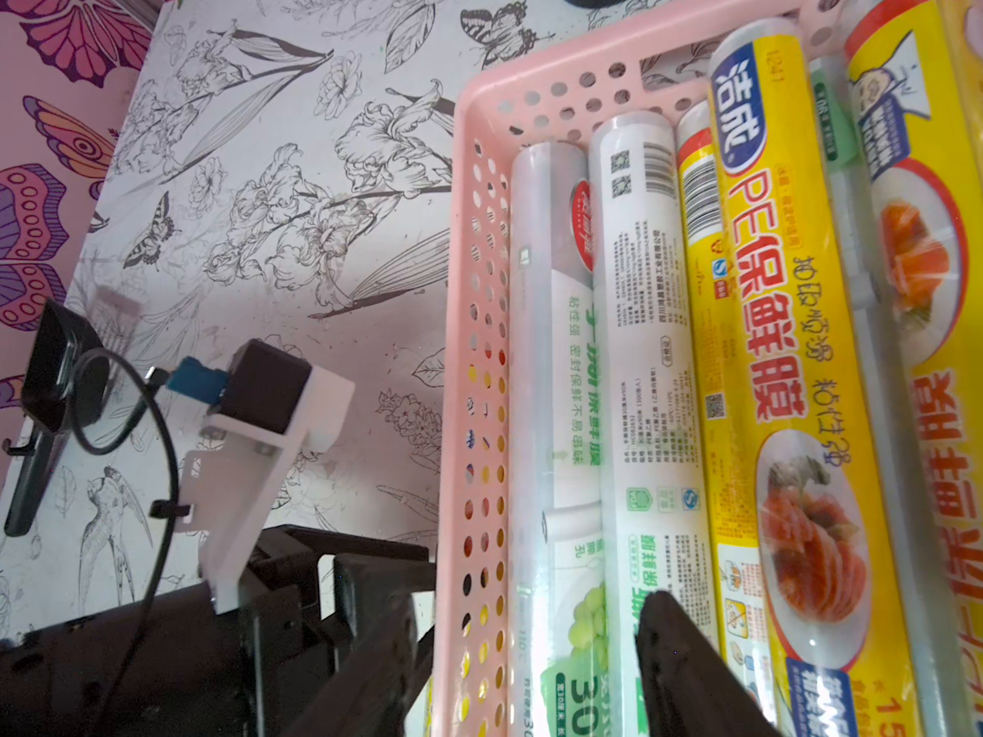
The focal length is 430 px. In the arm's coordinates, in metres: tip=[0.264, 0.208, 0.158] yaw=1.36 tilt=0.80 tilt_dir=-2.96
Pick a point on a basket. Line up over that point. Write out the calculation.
Basket: pixel (547, 96)
Going straight down, the gripper lands at: (617, 559)
Error right in the image: about -0.022 m
Error up in the image: about 0.214 m
Image right, in the arm's axes = (cos(yaw), sin(yaw)) = (cos(1.36), sin(1.36)) = (0.209, 0.978)
Image up, in the arm's axes = (-sin(yaw), cos(yaw)) = (-0.978, 0.209)
Move = error right * image right + error up * image up = -0.022 * (0.209, 0.978) + 0.214 * (-0.978, 0.209) = (-0.214, 0.023) m
Target = tip + move = (0.264, 0.208) + (-0.214, 0.023) = (0.050, 0.231) m
Distance to move = sqrt((-0.214)^2 + 0.023^2) = 0.215 m
Lined up before moving (within 0.02 m)? 0.215 >= 0.02, so no
